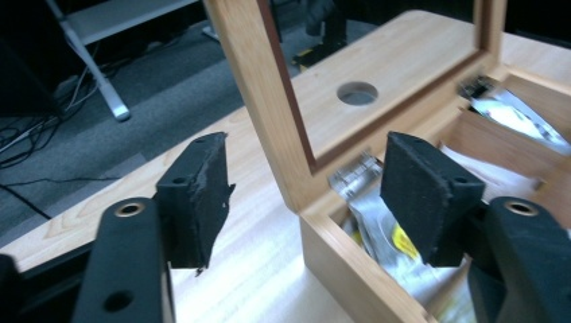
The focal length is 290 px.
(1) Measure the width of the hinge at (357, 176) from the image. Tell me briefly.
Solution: Best guess: 1.9 cm.
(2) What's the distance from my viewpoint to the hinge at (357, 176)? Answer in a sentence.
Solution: It's about 18.7 cm away.
